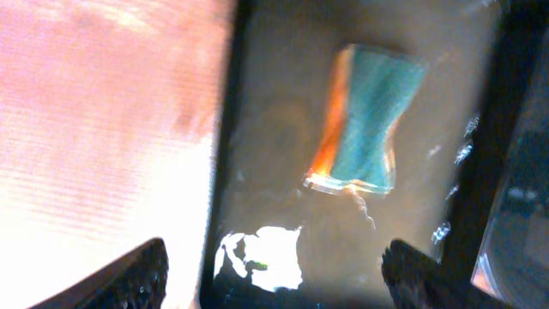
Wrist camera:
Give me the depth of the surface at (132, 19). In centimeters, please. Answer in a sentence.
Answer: From the lens, the surface at (132, 19) is about 19.3 centimeters away.
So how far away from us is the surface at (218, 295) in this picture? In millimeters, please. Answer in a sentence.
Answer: From the lens, the surface at (218, 295) is about 228 millimeters away.
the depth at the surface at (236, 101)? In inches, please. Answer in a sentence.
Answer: The range from the camera to the surface at (236, 101) is 7.9 inches.
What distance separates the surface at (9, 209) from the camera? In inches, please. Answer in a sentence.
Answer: The distance from the camera to the surface at (9, 209) is 8.4 inches.
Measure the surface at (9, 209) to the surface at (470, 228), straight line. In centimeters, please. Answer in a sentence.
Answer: A string stretched from the surface at (9, 209) to the surface at (470, 228) would measure 34.6 centimeters.
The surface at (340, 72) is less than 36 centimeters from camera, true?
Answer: Yes.
